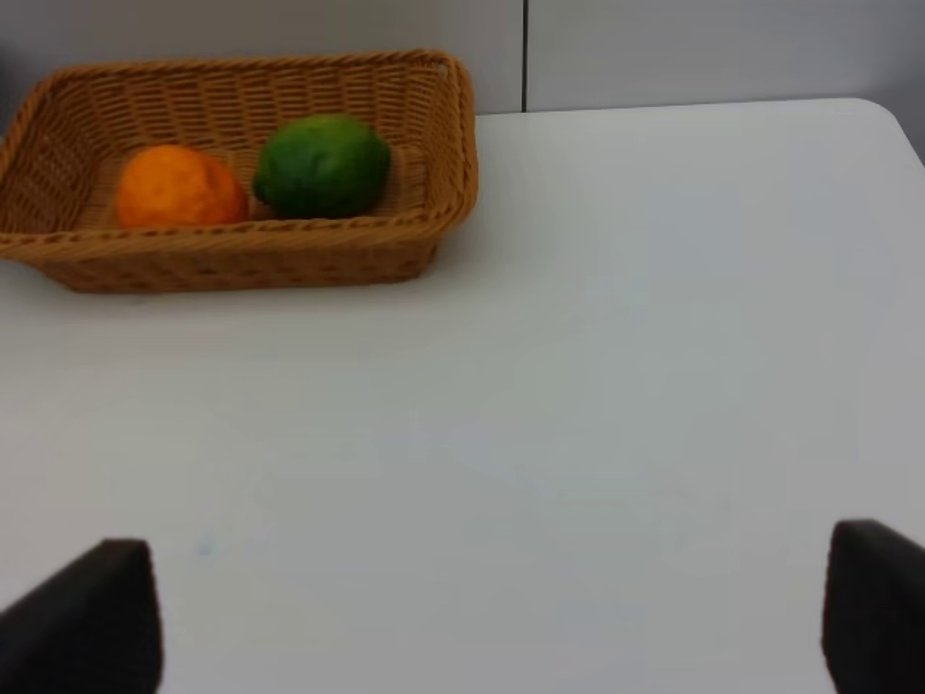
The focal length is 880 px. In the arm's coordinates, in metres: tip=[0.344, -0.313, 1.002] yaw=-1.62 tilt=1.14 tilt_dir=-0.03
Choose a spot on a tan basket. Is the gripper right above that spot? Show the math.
Tan basket: pixel (247, 263)
Spot straight below the gripper: below the image
Error right in the image ~ -0.130 m
Error up in the image ~ 0.334 m
Image right, in the arm's axes = (cos(yaw), sin(yaw)) = (cos(-1.62), sin(-1.62)) = (-0.049, -0.999)
Image up, in the arm's axes = (-sin(yaw), cos(yaw)) = (0.999, -0.049)
Move = error right * image right + error up * image up = -0.130 * (-0.049, -0.999) + 0.334 * (0.999, -0.049) = (0.340, 0.114) m
Goal = tip + move = (0.344, -0.313) + (0.340, 0.114) = (0.684, -0.199) m
Distance to move = sqrt(0.340**2 + 0.114**2) = 0.359 m
Lined up (within 0.02 m)? 0.359 >= 0.02, so no
